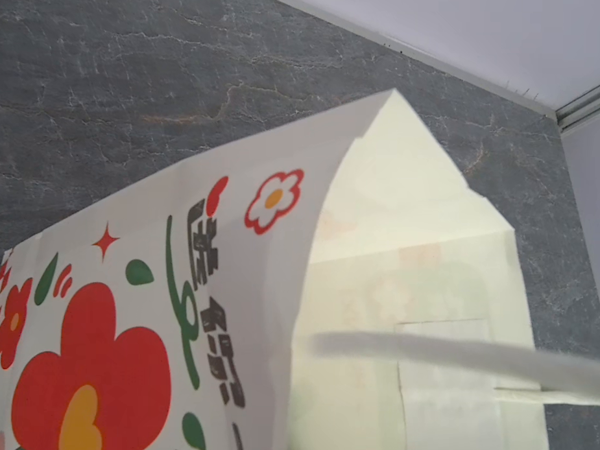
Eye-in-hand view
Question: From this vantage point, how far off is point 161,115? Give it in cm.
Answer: The distance between the lens and point 161,115 is 40.8 cm.

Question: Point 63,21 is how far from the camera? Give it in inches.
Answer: Point 63,21 appears at a camera distance of 15.3 in.

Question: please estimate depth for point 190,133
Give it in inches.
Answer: Point 190,133 lies at roughly 16.5 in from the camera.

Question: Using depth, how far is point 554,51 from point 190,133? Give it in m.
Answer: The Euclidean distance from point 554,51 to point 190,133 measures 0.594 m.

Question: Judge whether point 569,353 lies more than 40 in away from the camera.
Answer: No.

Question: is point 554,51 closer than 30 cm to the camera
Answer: No.

